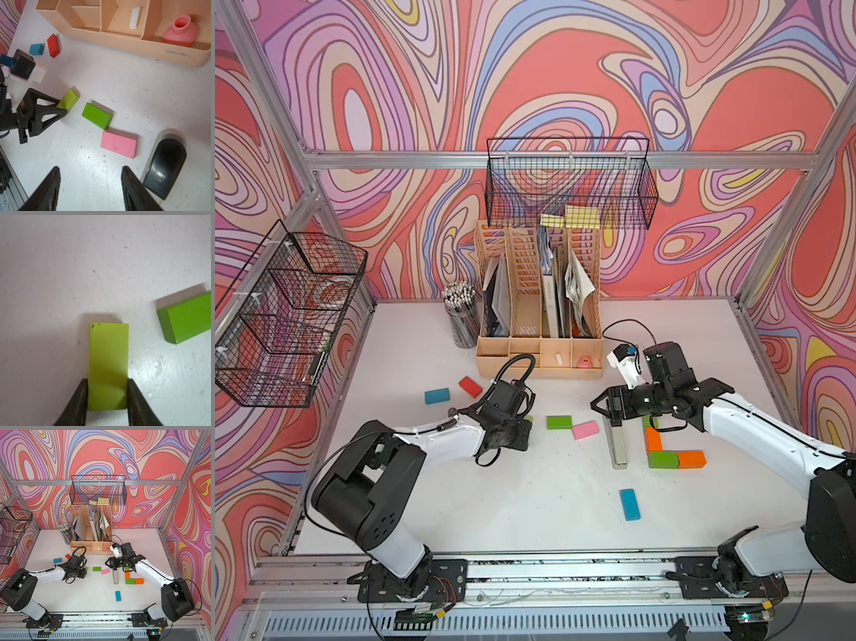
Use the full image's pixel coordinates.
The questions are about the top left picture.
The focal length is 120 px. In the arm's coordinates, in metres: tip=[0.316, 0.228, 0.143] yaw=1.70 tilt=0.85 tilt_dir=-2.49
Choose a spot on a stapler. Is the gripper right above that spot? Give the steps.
Stapler: pixel (164, 164)
Spot straight below the gripper: (128, 155)
Offset right in the image ~ 0.050 m
Offset up in the image ~ 0.000 m
Image right, in the arm's axes = (cos(yaw), sin(yaw)) = (cos(1.70), sin(1.70)) = (-0.129, 0.992)
Image up, in the arm's axes = (-sin(yaw), cos(yaw)) = (-0.992, -0.129)
Move = offset right * image right + offset up * image up = 0.050 * (-0.129, 0.992) + 0.000 * (-0.992, -0.129) = (-0.006, 0.050) m
Target = tip + move = (0.316, 0.228) + (-0.006, 0.050) = (0.310, 0.278) m
Distance to move = sqrt((-0.006)**2 + 0.050**2) = 0.050 m
Lined up (within 0.02 m)? 0.050 >= 0.02, so no
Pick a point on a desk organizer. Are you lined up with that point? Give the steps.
Desk organizer: pixel (148, 48)
Spot straight below the gripper: (128, 155)
Offset right in the image ~ 0.047 m
Offset up in the image ~ 0.152 m
Image right, in the arm's axes = (cos(yaw), sin(yaw)) = (cos(1.70), sin(1.70)) = (-0.129, 0.992)
Image up, in the arm's axes = (-sin(yaw), cos(yaw)) = (-0.992, -0.129)
Move = offset right * image right + offset up * image up = 0.047 * (-0.129, 0.992) + 0.152 * (-0.992, -0.129) = (-0.157, 0.027) m
Target = tip + move = (0.316, 0.228) + (-0.157, 0.027) = (0.159, 0.255) m
Distance to move = sqrt((-0.157)**2 + 0.027**2) = 0.159 m
Lined up (within 0.02 m)? 0.159 >= 0.02, so no
